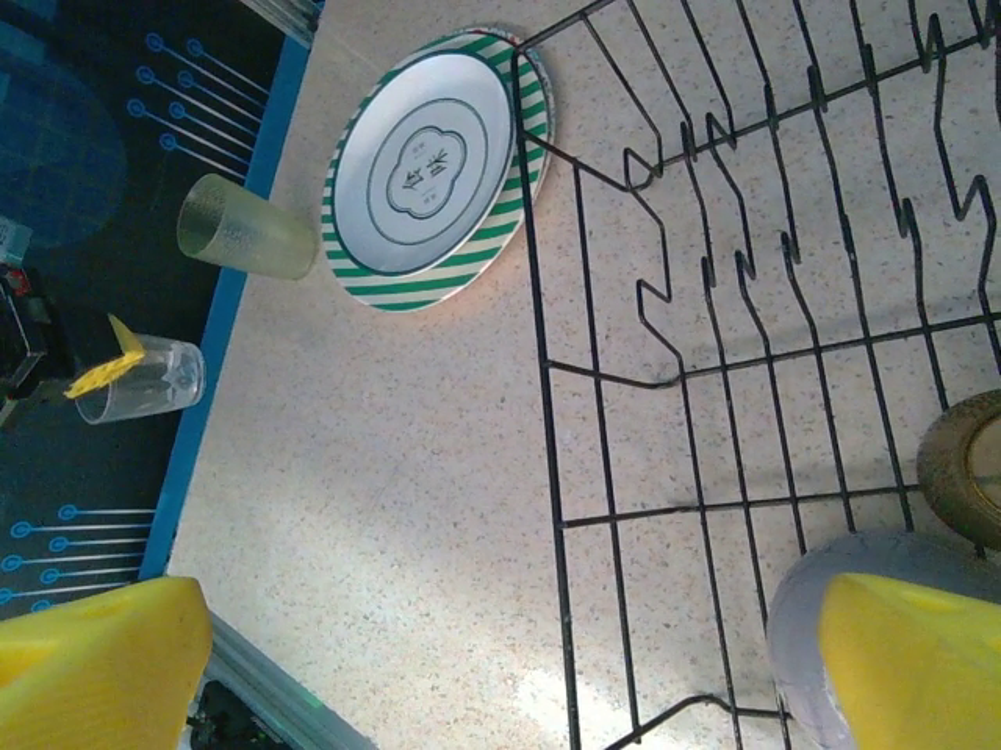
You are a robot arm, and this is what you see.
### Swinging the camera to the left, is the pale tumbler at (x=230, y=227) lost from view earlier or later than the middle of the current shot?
later

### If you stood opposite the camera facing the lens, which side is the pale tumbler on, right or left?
right

